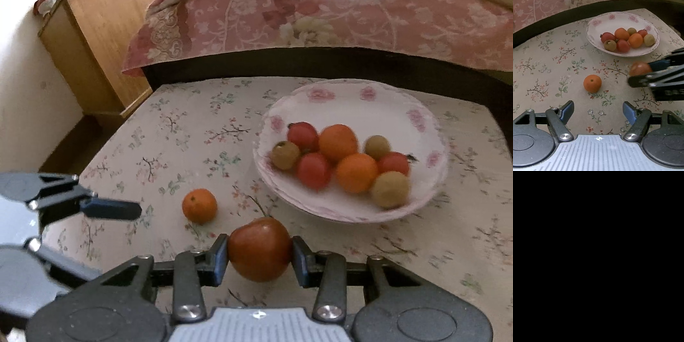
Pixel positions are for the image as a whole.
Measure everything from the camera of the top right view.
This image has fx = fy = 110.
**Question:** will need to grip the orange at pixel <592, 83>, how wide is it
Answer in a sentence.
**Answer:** I'd say 1.2 inches.

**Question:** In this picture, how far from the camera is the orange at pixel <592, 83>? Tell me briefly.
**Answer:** 7.5 inches.

